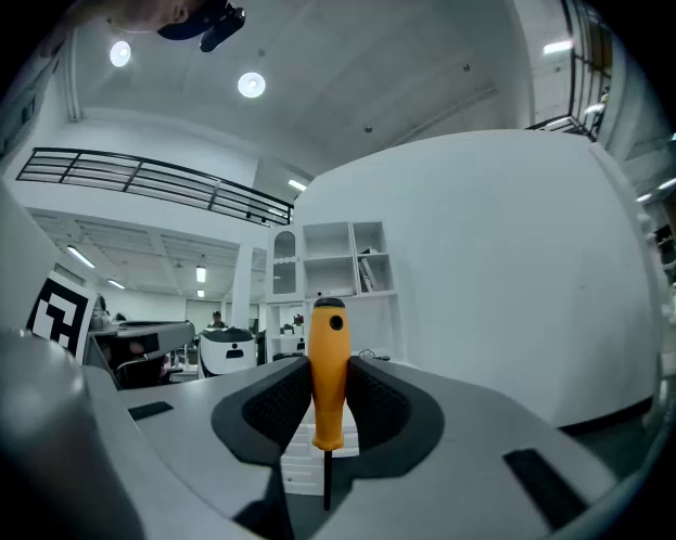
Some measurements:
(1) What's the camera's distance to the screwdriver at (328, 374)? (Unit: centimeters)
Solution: From the lens, the screwdriver at (328, 374) is about 9 cm away.
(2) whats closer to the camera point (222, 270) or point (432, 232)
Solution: Checking point (222, 270) against point (432, 232), the one with less depth is point (432, 232).
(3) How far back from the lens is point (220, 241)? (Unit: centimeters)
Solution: The estimated depth of point (220, 241) from the camera is 208 cm.
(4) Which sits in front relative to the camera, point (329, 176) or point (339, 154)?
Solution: In the comparison between point (329, 176) and point (339, 154), the closer to the camera is point (329, 176).
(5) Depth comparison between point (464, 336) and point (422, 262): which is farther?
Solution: Checking point (464, 336) against point (422, 262), the farther from the camera turns out to be point (422, 262).
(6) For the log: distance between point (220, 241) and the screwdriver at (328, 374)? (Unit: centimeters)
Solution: The segment joining point (220, 241) and the screwdriver at (328, 374) has a length of 267 cm.
